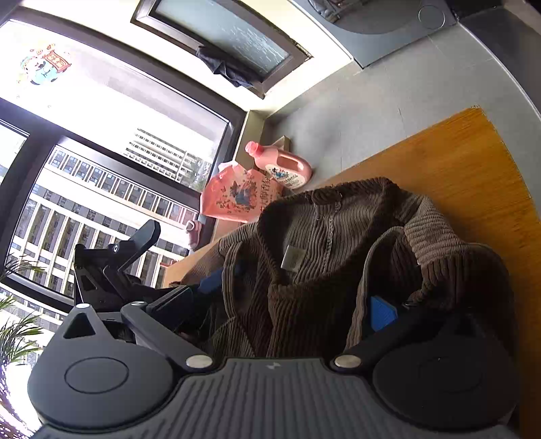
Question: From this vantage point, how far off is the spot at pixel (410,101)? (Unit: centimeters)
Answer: 83 cm

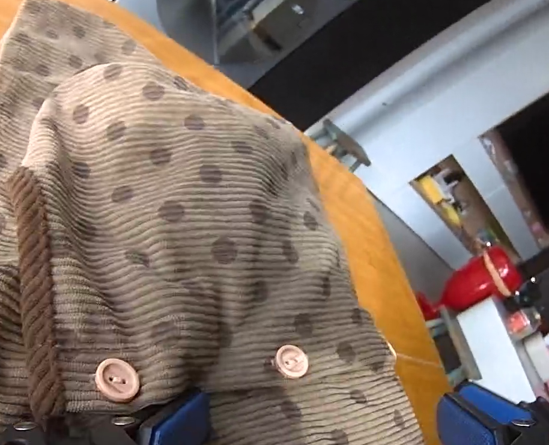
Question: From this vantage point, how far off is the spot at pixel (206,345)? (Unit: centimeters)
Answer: 13 cm

